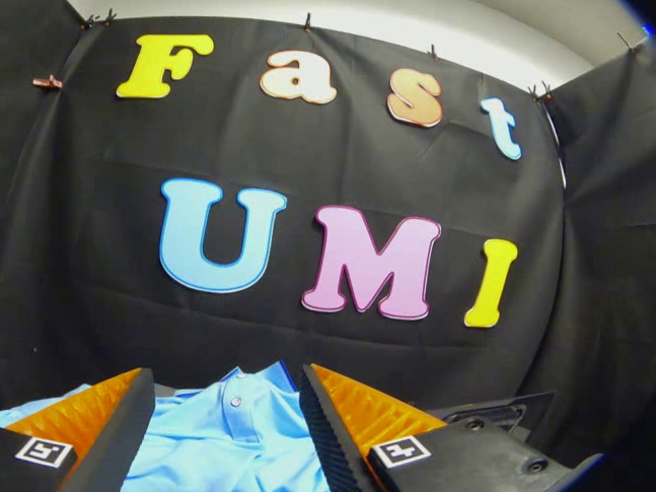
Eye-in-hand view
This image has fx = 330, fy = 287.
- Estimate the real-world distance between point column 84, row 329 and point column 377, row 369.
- 0.81 metres
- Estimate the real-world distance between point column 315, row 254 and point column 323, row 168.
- 0.27 metres
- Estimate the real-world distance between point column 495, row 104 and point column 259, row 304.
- 1.18 metres
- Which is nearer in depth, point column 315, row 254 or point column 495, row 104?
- Point column 315, row 254
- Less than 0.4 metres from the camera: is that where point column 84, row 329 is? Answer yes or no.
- No
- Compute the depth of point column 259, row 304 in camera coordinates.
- 0.81 metres
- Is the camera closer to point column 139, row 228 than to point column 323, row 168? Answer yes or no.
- Yes
